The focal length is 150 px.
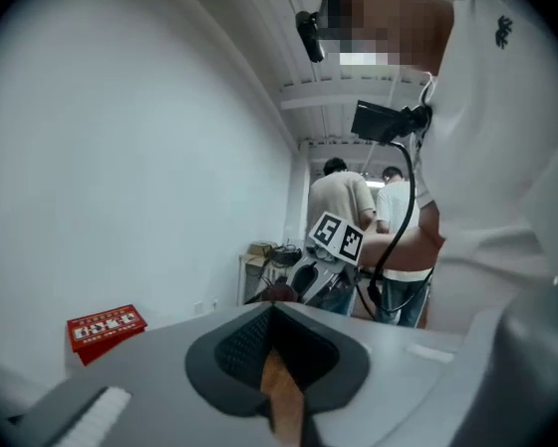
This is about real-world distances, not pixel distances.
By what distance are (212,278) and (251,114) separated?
1537mm

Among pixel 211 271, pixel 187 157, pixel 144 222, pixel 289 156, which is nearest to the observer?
pixel 144 222

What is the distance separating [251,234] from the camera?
5.024ft

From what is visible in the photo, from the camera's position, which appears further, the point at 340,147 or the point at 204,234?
the point at 340,147

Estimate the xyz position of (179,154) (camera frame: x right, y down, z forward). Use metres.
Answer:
(-0.560, -0.401, 0.730)

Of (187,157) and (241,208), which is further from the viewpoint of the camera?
(241,208)

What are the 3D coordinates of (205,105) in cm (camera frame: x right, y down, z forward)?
(-48.6, -80.0, 81.4)

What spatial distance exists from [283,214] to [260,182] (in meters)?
0.856

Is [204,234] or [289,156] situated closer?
[204,234]

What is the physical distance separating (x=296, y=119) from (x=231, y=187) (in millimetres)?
1794

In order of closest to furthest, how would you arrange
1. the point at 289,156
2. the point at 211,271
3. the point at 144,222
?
the point at 144,222 < the point at 211,271 < the point at 289,156

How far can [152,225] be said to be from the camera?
0.635m

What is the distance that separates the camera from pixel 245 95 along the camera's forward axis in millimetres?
1164

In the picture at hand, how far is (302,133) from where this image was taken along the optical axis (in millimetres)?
2485

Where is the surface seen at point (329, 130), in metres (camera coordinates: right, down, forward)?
(0.851, -1.600, 2.295)

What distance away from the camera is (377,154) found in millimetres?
2329

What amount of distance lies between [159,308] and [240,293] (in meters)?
0.836

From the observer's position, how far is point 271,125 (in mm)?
1697

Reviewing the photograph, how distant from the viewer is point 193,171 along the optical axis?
2.752 feet

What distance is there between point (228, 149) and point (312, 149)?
86.44 inches

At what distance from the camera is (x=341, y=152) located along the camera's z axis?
260.7 centimetres

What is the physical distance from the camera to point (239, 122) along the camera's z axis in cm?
116.5

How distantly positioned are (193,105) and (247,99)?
0.681 meters
